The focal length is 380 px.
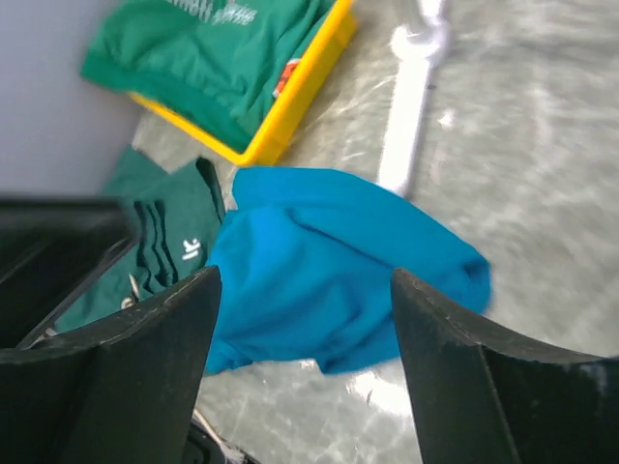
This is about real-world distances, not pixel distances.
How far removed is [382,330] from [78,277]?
27.6 cm

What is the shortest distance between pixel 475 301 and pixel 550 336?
0.219 feet

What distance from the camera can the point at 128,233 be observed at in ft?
0.565

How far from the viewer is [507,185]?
1.198 feet

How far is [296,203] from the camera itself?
0.401 metres

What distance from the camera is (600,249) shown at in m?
0.320

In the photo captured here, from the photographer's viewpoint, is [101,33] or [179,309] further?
[101,33]

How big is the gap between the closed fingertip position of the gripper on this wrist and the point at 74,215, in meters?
0.100

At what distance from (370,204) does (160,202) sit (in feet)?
1.121

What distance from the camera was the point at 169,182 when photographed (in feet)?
1.831

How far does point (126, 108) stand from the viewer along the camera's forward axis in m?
0.666

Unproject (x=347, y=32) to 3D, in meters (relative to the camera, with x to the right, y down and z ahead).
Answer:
(0.038, -0.246, 0.469)

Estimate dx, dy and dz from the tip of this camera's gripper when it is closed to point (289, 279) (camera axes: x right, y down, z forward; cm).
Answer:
(-2.1, 2.8, 20.9)

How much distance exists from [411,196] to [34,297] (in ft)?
1.111

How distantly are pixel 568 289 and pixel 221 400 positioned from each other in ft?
1.284

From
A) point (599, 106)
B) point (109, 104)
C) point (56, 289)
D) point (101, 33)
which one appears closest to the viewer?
point (56, 289)

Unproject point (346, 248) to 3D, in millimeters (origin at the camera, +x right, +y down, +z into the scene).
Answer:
(28, 18, 364)

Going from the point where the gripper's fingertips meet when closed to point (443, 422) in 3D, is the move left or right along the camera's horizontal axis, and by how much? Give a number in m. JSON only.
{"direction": "right", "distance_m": 0.035}

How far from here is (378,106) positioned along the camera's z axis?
448mm

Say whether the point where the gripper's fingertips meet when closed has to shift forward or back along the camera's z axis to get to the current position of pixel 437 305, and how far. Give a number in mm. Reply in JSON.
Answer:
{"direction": "back", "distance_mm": 48}

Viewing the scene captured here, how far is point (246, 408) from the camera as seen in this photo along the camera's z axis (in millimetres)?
441

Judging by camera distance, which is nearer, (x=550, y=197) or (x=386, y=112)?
(x=550, y=197)

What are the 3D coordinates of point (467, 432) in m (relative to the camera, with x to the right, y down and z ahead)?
(0.030, 0.041, 0.076)

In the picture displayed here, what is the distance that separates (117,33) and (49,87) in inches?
5.15

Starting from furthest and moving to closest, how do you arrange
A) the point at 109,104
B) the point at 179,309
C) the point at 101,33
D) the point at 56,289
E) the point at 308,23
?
the point at 109,104 > the point at 101,33 > the point at 308,23 > the point at 56,289 > the point at 179,309

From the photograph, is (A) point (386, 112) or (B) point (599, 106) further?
(A) point (386, 112)

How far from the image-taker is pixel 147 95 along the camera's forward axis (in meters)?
0.548
